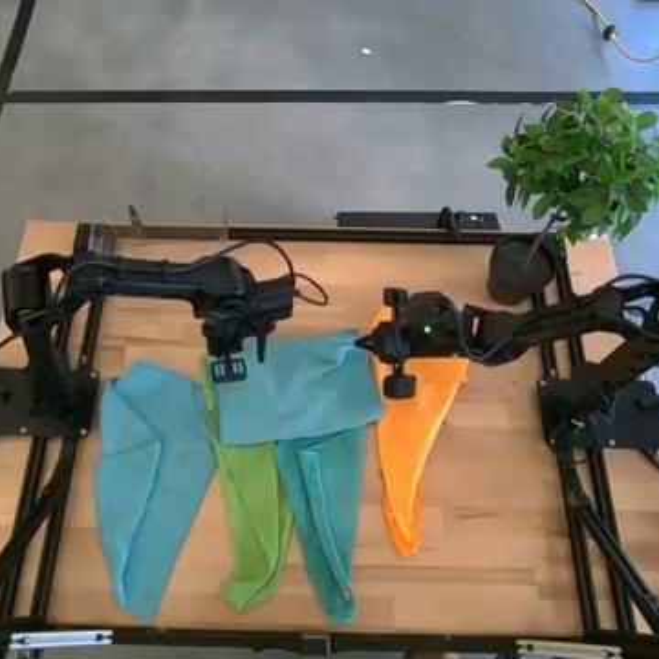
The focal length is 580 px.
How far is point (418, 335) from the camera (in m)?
0.937
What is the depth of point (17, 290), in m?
0.695
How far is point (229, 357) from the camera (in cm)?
95.0
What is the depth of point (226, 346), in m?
0.961
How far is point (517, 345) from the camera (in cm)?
83.9
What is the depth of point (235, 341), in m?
0.974
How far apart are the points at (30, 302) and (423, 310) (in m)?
0.529
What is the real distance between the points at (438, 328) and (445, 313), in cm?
2.7
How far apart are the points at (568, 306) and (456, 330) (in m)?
0.167
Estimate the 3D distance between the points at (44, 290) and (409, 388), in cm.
58.2
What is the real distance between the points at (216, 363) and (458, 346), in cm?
38.0
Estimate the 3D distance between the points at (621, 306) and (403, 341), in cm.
31.9
